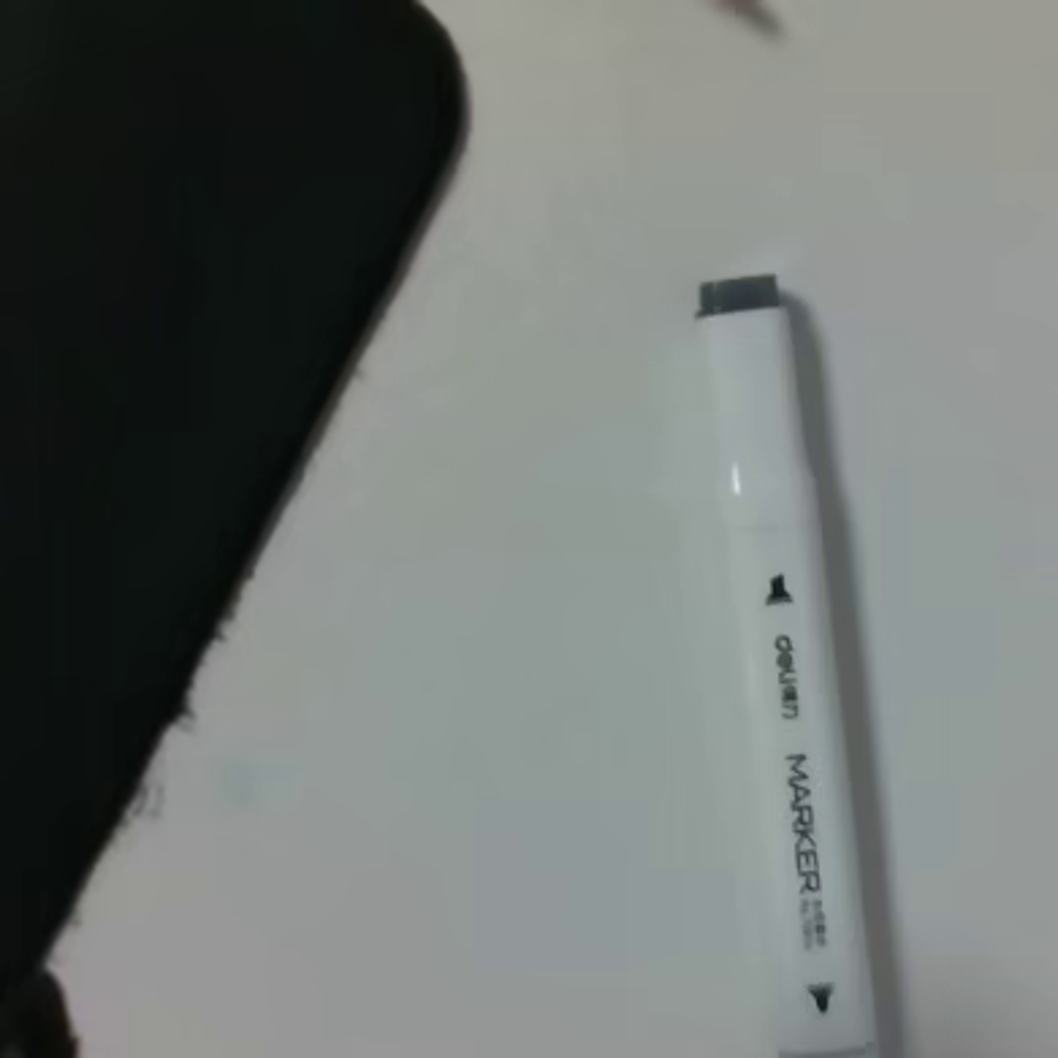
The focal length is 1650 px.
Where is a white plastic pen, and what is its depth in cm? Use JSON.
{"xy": [826, 1018], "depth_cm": 24.5}
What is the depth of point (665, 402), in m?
0.253
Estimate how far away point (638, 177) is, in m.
0.250
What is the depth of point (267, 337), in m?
0.252
